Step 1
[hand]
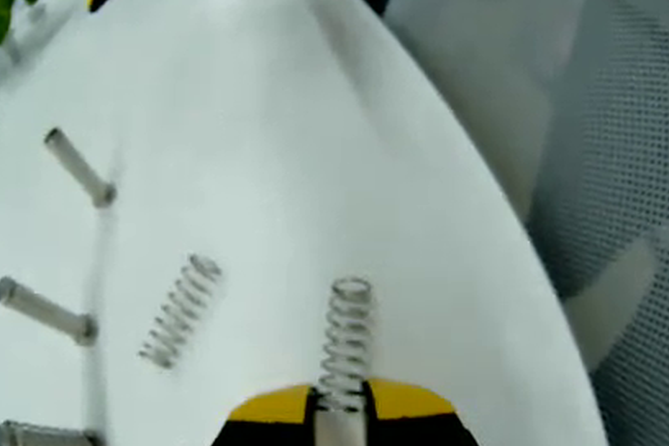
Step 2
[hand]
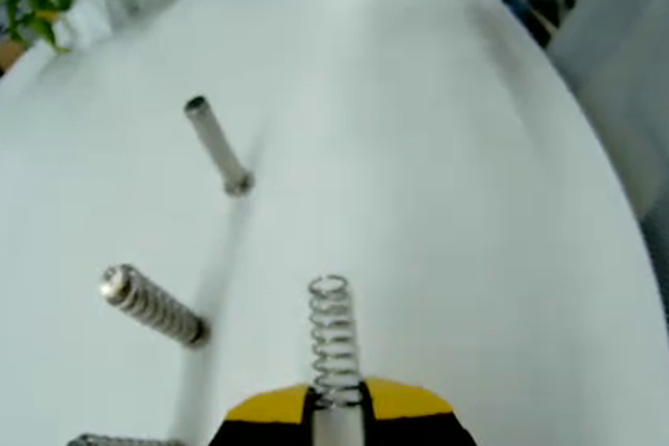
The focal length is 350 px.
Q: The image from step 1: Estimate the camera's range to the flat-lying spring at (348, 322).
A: ~13.4 cm
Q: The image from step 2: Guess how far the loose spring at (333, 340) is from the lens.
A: ~12.9 cm
